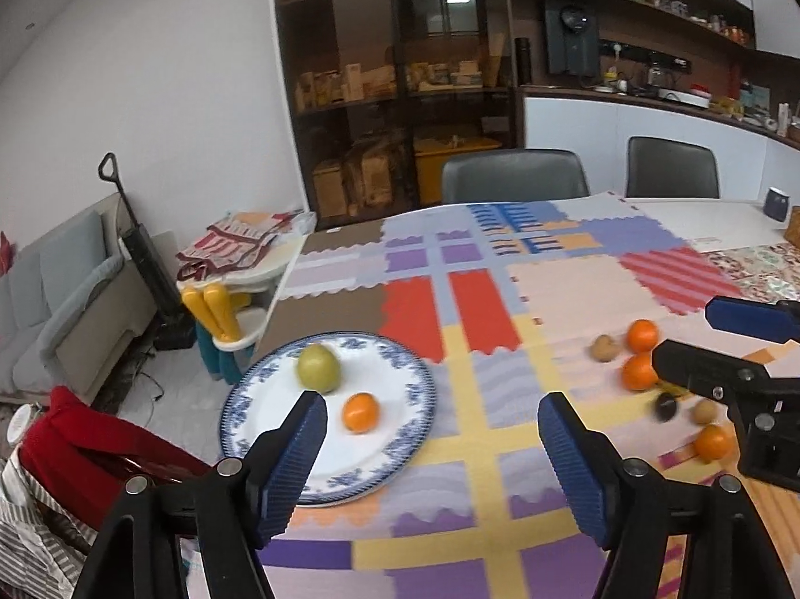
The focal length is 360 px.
Which object is larger in real-world size, the green round fruit at pixel <319, 366> or the small orange at pixel <361, 411>?
[A] the green round fruit [B] the small orange
[A]
Hey, how would you shift the green round fruit at pixel <319, 366> so it ends up where the small orange at pixel <361, 411> is? Use the camera's left/right, up/down and forward/back.
[A] right by 4.6 cm / down by 3.2 cm / back by 3.3 cm [B] left by 4.6 cm / down by 3.2 cm / back by 3.3 cm [C] right by 4.6 cm / up by 3.2 cm / back by 3.3 cm [D] left by 4.6 cm / up by 3.2 cm / back by 3.3 cm
[A]
